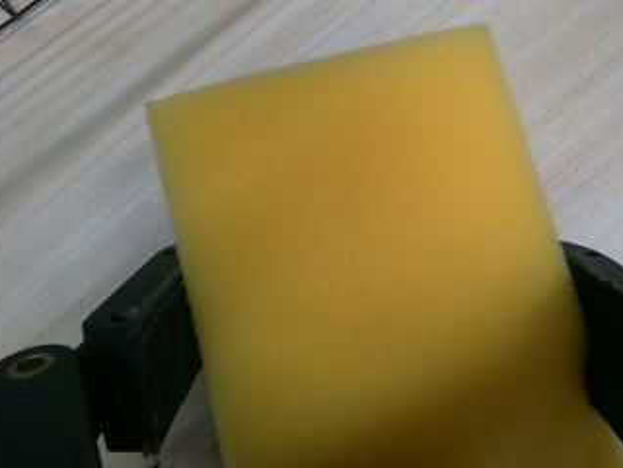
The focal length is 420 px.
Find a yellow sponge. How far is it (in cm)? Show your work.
Position in the image: (390, 326)
Endpoints: (197, 322), (555, 243)
Size in the image = sqrt((555 - 197)^2 + (322 - 243)^2) = 367 px
Actual size ≈ 6.8 cm
Distance from the camera = focal length * actual size / size in the image = 420 * 6.8 / 367 = 7.8 cm
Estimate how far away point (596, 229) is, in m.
0.11
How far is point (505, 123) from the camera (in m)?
0.08
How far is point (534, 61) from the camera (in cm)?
11.8
